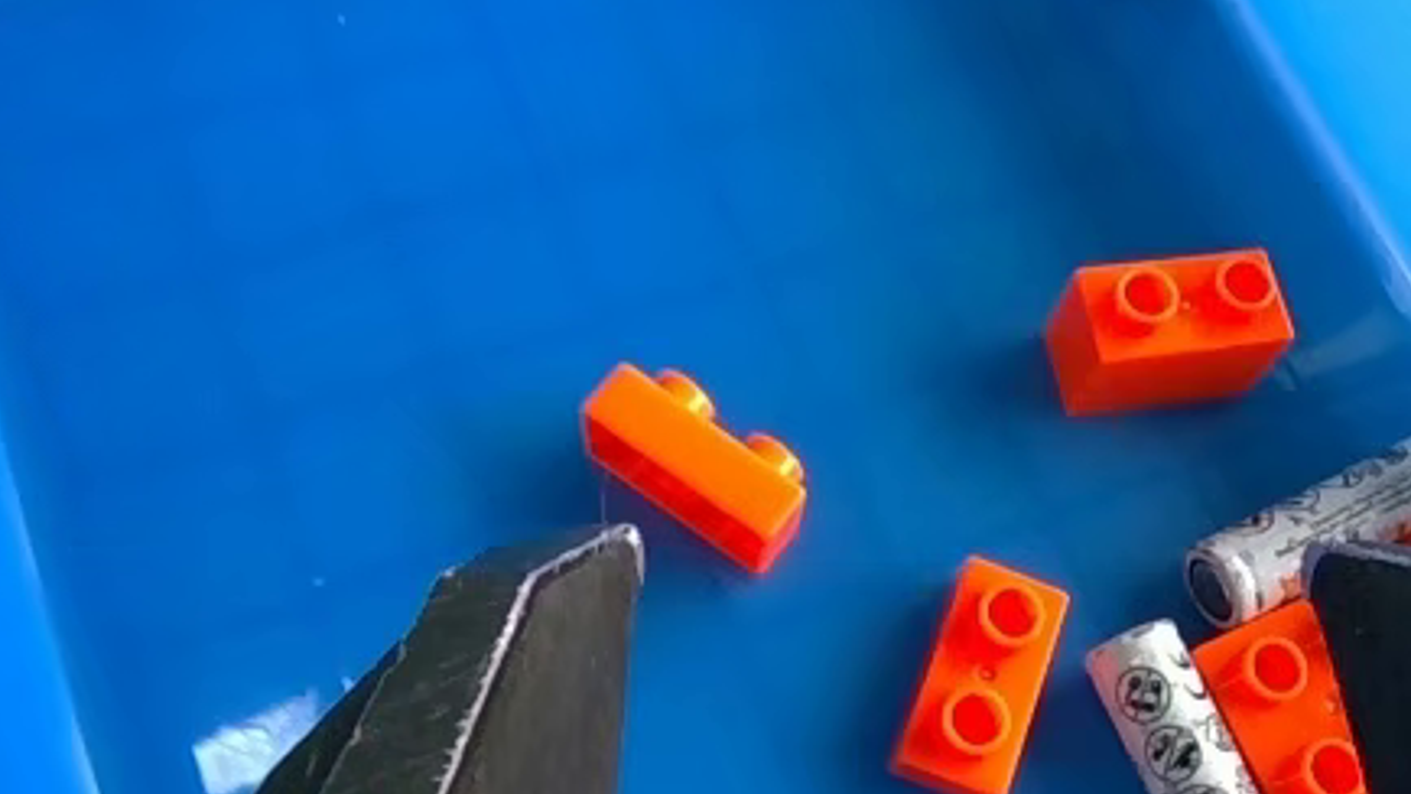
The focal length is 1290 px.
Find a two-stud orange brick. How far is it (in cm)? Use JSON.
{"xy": [986, 675], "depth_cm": 16.6}
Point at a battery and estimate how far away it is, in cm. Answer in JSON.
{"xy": [1175, 733], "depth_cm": 16.5}
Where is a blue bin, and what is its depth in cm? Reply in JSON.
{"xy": [329, 109], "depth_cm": 19.0}
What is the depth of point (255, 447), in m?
0.17
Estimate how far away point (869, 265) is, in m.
0.20
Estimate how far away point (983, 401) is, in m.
0.19
